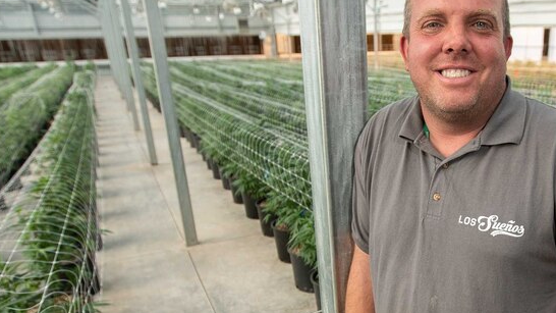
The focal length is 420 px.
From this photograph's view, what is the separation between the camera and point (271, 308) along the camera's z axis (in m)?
3.10

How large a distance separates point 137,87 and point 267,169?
408 cm

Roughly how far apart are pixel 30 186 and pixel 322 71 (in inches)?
151

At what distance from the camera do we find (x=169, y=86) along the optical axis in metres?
4.09

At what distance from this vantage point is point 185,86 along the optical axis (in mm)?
10904

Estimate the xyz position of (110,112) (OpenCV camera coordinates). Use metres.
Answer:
(-5.54, -1.45, 14.15)

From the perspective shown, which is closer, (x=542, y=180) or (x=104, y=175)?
(x=542, y=180)

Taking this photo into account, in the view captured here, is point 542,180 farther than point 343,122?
No

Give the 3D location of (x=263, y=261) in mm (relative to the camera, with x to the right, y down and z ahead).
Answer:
(-128, 956, 3773)

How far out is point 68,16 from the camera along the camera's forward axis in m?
30.4

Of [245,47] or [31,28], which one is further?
[245,47]

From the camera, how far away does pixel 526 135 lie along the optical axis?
2.94 ft

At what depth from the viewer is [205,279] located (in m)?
3.58

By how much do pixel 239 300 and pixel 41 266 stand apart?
1388 millimetres

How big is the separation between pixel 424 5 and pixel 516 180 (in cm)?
44

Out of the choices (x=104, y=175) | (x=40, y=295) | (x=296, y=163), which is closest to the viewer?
(x=40, y=295)

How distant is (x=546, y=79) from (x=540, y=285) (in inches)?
512

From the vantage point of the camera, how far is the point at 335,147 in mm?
1181

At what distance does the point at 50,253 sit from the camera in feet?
9.38

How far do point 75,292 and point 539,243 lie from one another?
2252 millimetres

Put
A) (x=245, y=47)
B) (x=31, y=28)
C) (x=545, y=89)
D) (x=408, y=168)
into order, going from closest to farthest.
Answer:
(x=408, y=168)
(x=545, y=89)
(x=31, y=28)
(x=245, y=47)

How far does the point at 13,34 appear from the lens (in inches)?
1151

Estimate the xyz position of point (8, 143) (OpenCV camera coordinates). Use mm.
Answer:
(-3765, -181, 6026)
